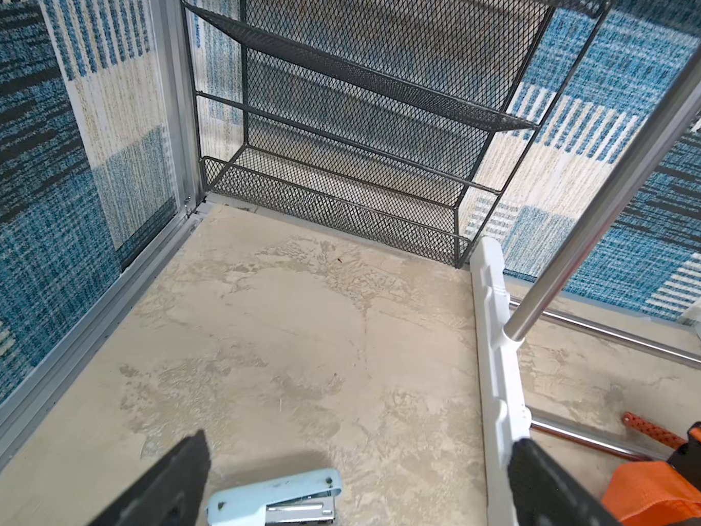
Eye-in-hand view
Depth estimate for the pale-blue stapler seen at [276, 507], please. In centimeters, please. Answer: 26.1 cm
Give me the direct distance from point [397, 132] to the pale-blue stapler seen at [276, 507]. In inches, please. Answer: 16.3 in
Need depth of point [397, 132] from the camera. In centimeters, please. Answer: 46.6 cm
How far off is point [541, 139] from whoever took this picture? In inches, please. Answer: 17.9 in
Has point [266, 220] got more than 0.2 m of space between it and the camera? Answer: yes
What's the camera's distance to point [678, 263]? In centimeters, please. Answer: 51.3 cm
